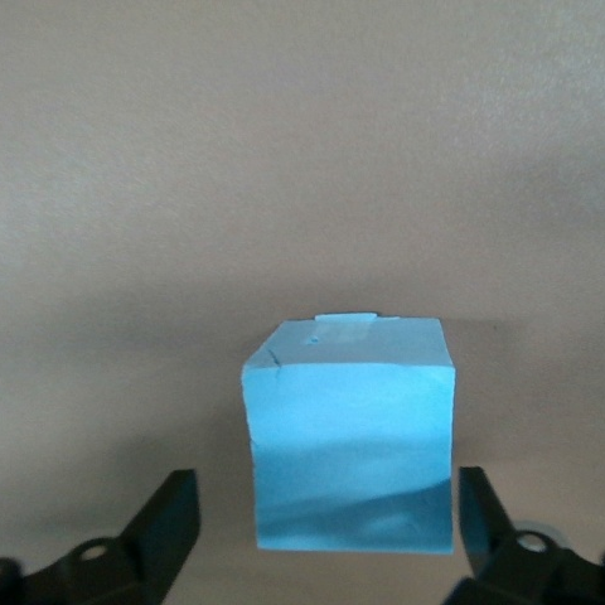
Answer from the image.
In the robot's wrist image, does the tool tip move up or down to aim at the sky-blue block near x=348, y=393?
Up
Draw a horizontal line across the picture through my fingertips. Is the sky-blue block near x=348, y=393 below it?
No
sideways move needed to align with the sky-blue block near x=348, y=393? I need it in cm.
Right 0.7cm
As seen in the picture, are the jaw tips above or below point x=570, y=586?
Above
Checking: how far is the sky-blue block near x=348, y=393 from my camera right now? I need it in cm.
13.4cm
